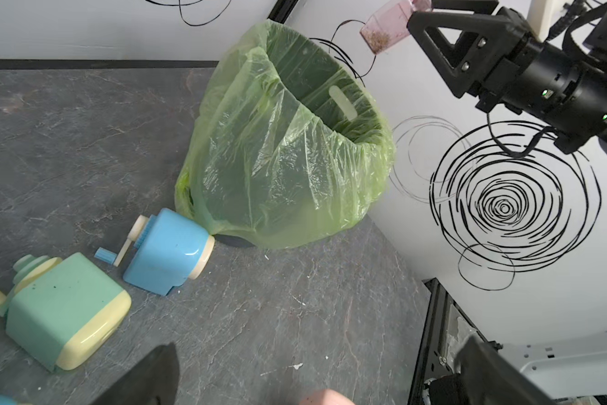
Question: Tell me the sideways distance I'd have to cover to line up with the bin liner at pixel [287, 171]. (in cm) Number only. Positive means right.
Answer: -3.0

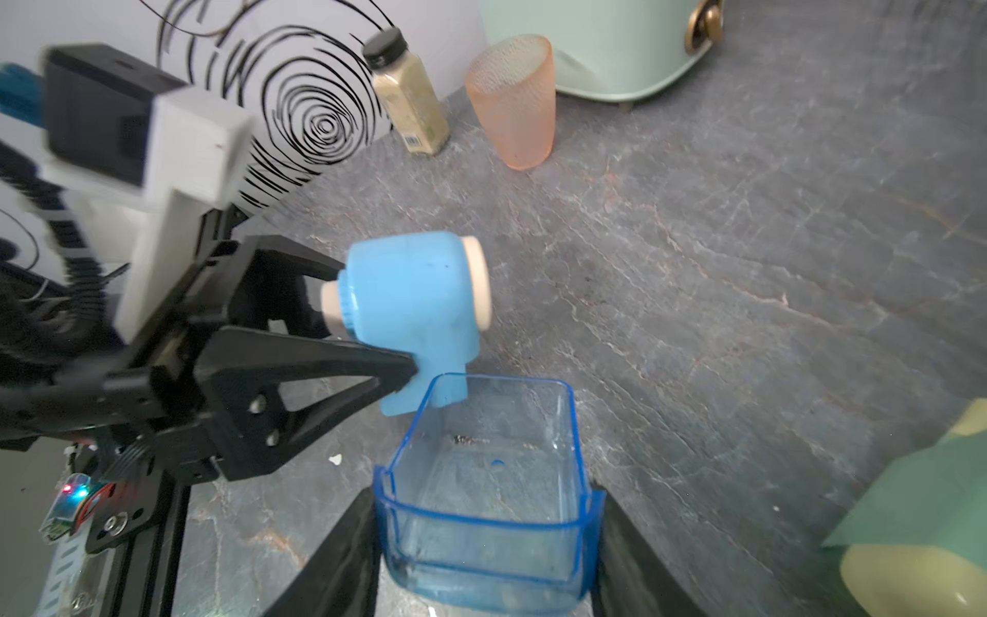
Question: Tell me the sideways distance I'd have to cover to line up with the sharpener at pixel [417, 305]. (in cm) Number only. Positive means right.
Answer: -3.1

